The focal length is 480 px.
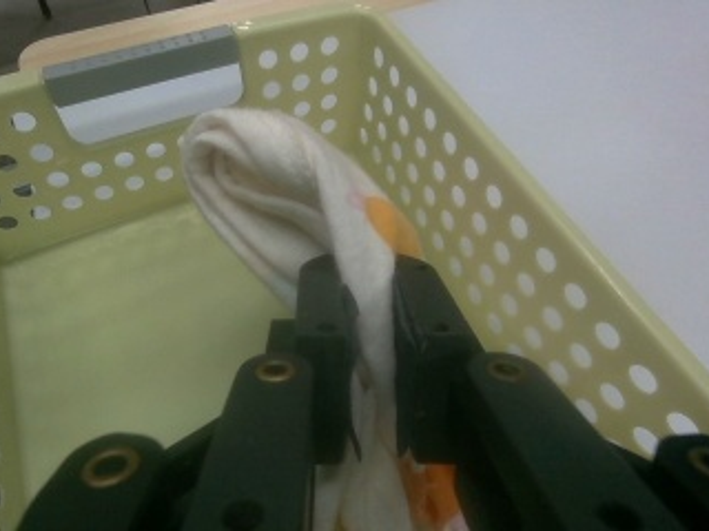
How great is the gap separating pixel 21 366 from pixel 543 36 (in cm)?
38.8

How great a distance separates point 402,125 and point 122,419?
6.91 inches

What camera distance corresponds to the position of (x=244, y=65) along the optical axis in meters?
0.21

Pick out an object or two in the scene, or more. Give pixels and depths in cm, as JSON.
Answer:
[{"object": "basket", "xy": [532, 299], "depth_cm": 17.8}, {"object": "cloth", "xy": [284, 193], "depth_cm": 11.7}, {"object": "grey handle plate", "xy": [145, 87], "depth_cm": 19.9}]

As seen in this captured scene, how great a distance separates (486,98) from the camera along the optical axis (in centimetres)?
31.9

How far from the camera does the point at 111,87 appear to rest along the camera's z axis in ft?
0.62

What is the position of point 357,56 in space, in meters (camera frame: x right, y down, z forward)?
(0.001, -0.100, 0.231)

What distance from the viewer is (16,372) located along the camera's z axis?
194 millimetres

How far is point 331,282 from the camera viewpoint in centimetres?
9.6

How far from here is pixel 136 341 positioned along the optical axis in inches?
8.20

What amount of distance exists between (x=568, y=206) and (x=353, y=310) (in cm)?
22.1

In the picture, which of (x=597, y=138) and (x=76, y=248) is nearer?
(x=76, y=248)

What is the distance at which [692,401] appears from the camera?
5.28 inches

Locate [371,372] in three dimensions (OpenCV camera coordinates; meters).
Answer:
(0.003, 0.021, 0.094)

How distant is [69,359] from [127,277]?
4.5cm

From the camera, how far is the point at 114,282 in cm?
22.2

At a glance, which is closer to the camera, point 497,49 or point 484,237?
point 484,237
